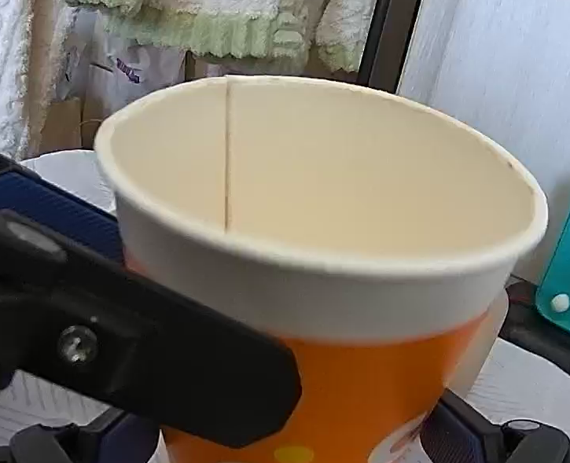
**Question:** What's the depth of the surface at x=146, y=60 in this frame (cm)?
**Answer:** approximately 121.5 centimeters

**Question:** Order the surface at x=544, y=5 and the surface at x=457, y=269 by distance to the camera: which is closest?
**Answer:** the surface at x=457, y=269

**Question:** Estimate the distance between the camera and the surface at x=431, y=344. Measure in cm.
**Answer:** approximately 8.8 centimeters

